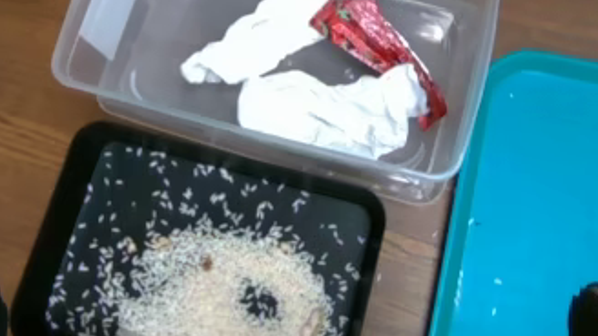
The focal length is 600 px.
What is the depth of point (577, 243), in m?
0.475
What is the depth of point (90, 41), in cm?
48.9
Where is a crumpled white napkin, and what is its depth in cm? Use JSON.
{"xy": [316, 110], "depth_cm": 50.7}
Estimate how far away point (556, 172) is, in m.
0.493
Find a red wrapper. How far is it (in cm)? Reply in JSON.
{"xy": [371, 41], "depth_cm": 51.2}
